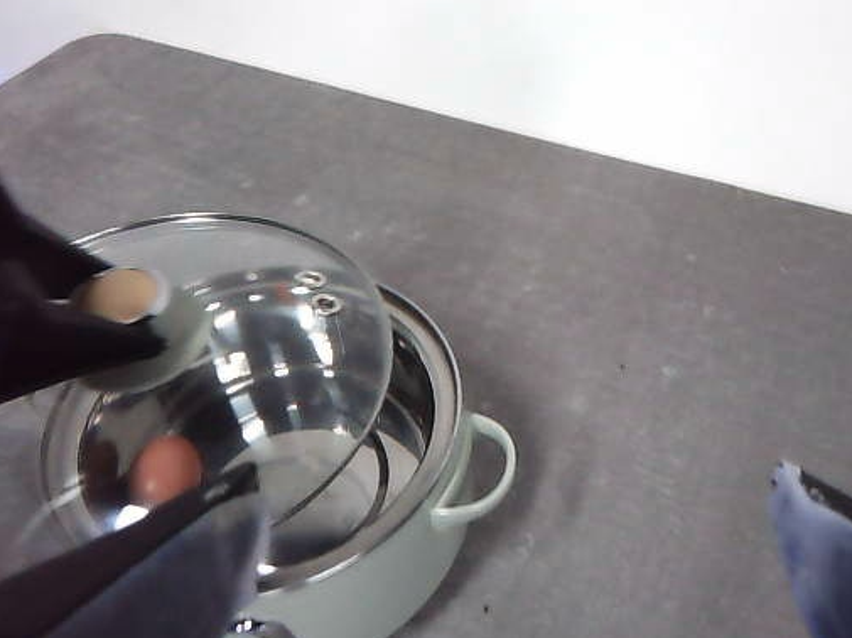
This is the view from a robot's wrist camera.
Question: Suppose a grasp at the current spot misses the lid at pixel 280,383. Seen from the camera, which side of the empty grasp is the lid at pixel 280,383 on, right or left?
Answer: left

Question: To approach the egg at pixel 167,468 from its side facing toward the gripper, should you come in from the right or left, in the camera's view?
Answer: right

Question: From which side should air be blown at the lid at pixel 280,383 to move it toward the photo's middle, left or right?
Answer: left

